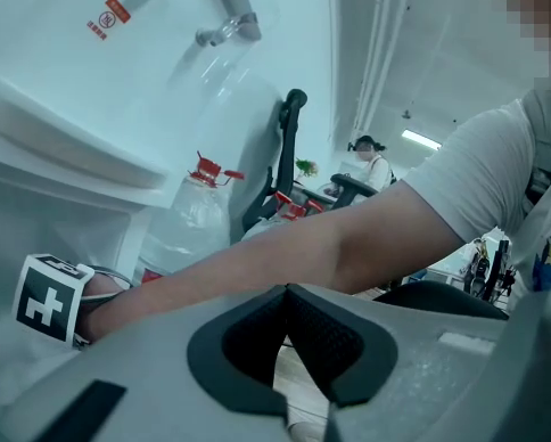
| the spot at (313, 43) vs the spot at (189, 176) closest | spot at (189, 176) |
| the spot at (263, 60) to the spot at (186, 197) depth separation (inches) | 10.1 |
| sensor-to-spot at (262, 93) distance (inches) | 28.7 |
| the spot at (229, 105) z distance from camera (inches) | 23.4 |
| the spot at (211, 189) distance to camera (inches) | 15.9 |
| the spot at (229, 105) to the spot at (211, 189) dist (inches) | 17.2 |
